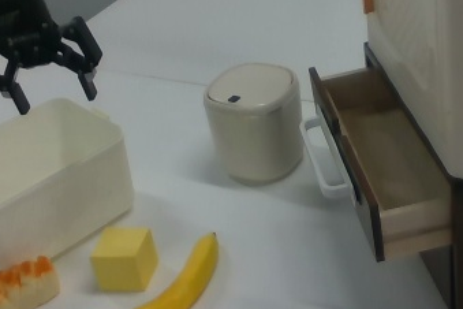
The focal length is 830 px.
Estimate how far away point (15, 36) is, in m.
0.965
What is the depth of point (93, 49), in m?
1.022
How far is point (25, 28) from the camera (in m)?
0.964
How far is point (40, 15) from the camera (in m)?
0.974
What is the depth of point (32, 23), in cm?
96.7
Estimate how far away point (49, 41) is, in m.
0.997
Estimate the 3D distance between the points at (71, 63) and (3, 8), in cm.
10.6
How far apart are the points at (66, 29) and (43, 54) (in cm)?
4.1
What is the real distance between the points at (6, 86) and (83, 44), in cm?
12.2
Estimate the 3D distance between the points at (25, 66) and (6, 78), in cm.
3.2
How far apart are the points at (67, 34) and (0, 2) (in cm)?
8.7
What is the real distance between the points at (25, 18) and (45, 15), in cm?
3.0
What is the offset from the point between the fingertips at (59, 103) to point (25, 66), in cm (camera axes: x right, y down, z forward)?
-3.1, -4.3, -4.2
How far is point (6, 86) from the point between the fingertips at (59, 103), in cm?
6.8
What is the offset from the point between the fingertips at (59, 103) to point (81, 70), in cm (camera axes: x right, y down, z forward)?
3.8, -3.8, -4.3
